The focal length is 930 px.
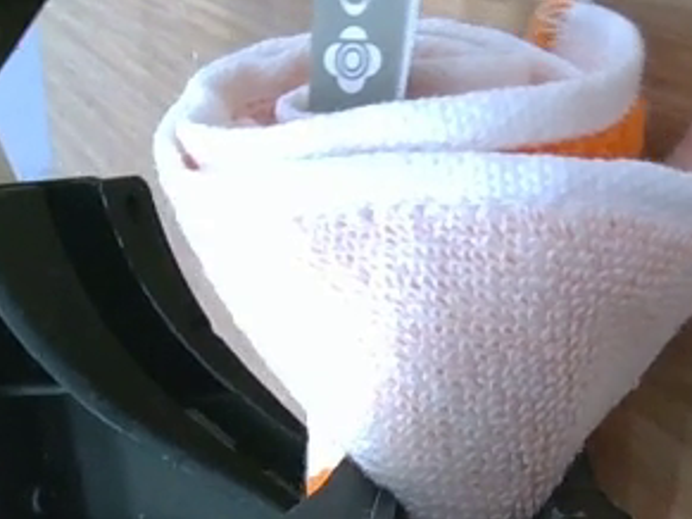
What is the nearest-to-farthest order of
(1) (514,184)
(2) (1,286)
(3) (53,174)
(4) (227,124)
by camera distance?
(1) (514,184) → (4) (227,124) → (2) (1,286) → (3) (53,174)

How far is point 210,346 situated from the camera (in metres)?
0.215

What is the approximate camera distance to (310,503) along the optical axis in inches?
4.15

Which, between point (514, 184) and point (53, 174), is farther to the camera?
point (53, 174)

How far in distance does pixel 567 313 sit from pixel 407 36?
3.8cm

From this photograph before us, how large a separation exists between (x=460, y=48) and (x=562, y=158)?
4.0 centimetres

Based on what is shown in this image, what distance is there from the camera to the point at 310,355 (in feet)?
0.351

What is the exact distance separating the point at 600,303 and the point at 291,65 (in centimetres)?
5.7

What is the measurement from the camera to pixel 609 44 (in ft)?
0.420

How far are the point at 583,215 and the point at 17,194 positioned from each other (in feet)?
0.433

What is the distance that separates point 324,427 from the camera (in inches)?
4.47

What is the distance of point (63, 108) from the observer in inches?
21.63

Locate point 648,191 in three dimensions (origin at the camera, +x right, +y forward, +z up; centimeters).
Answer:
(3.2, 9.5, 0.7)

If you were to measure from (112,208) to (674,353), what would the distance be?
0.421 ft

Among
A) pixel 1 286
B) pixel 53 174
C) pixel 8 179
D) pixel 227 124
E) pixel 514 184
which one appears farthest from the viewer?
pixel 53 174

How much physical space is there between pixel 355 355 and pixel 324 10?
0.133ft

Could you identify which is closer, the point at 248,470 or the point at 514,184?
the point at 514,184

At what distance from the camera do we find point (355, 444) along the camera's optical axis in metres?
0.109

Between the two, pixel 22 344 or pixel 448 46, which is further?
pixel 22 344

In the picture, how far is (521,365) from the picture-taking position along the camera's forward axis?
9.9cm

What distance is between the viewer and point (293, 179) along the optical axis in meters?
0.101

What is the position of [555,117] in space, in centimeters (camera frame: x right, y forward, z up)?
(2.3, 10.2, 1.6)

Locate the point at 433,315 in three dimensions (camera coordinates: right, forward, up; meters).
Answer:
(0.009, 0.098, -0.006)
